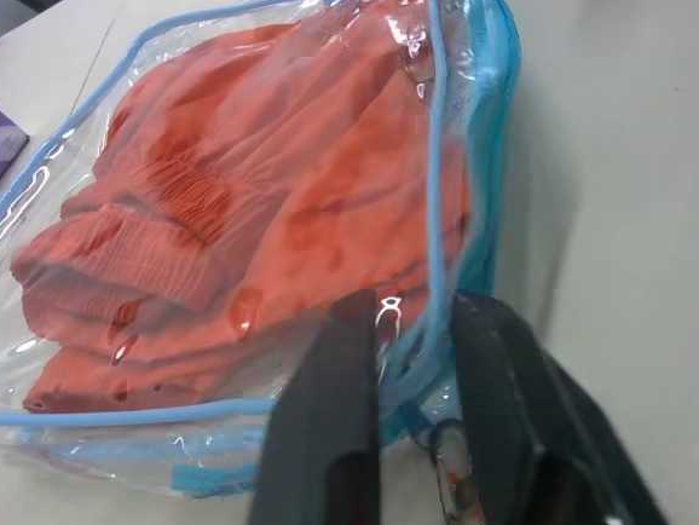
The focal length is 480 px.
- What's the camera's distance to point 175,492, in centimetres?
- 14.5 centimetres
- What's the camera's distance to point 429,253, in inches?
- 3.9 inches
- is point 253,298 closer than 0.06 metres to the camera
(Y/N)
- N
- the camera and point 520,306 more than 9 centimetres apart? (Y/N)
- Y
